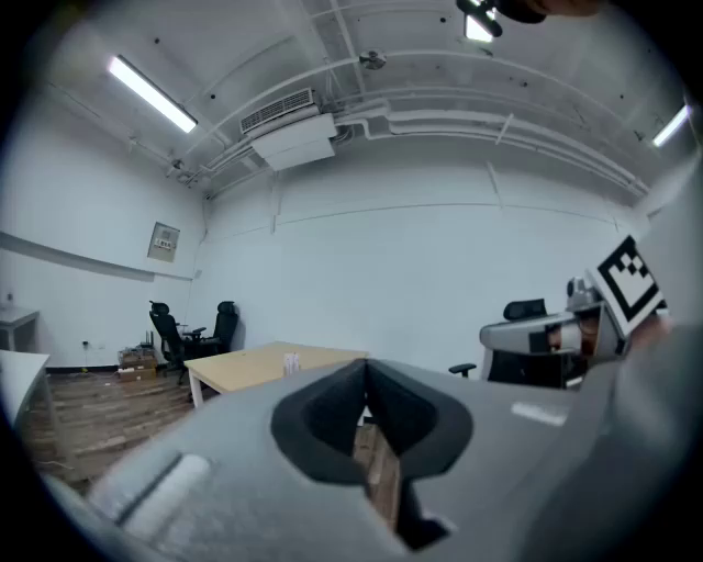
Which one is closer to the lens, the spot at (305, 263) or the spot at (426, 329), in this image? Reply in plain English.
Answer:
The spot at (426, 329) is nearer.
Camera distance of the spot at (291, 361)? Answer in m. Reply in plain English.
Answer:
The camera is 0.86 metres from the spot at (291, 361).
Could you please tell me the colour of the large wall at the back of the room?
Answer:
White
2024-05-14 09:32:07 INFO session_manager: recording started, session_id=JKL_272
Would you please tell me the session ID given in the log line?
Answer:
The session ID is JKL_272.
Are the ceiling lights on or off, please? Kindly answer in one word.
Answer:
On
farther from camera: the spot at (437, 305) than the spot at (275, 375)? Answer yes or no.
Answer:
Yes
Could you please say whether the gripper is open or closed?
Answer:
The gripper's tips appear to be together, so it looks closed.
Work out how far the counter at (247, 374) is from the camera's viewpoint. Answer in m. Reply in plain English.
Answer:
It's roughly 0.74 metres from the lens.
